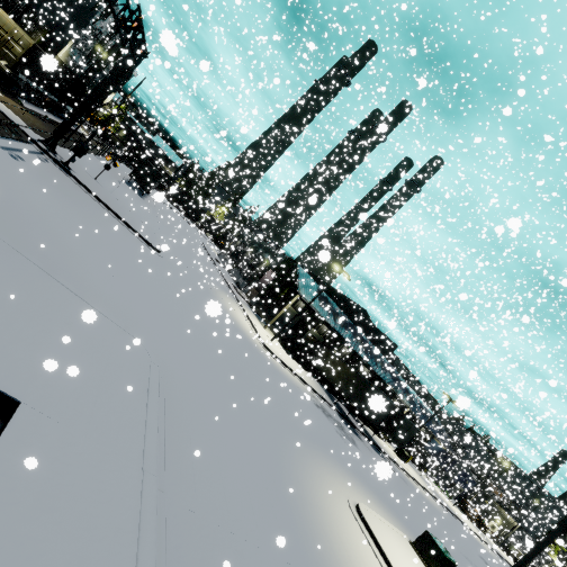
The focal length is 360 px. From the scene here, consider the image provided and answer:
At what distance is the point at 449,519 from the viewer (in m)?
39.7

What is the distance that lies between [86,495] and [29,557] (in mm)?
1247

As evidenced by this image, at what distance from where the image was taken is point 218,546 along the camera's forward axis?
23.1 ft

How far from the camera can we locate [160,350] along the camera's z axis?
1245cm

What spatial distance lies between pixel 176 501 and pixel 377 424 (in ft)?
99.8

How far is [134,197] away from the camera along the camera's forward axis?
125 ft

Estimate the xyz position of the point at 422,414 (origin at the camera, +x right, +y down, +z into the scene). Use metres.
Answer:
(23.35, 22.40, 61.43)

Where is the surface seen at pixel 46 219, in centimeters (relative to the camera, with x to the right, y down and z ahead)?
(-918, -242, 1354)

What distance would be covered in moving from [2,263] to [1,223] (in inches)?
121

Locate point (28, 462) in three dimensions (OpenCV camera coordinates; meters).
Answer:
(-3.25, 2.30, 4.33)

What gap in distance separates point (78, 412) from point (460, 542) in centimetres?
3943

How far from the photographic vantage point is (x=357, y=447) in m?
28.9

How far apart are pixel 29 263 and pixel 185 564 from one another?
8.11m

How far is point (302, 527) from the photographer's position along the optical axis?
417 inches

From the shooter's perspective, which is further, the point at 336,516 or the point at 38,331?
the point at 336,516

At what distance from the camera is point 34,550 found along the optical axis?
4014 mm

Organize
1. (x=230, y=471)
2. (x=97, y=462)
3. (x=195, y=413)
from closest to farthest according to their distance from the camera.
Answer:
(x=97, y=462) < (x=230, y=471) < (x=195, y=413)

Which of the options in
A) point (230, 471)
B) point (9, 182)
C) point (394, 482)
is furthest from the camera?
point (394, 482)

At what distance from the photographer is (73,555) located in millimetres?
4346

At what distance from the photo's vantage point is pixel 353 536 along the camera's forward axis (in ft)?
43.8

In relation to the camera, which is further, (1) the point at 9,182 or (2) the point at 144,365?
(1) the point at 9,182

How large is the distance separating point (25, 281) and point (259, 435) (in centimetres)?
954

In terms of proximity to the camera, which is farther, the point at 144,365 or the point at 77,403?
the point at 144,365
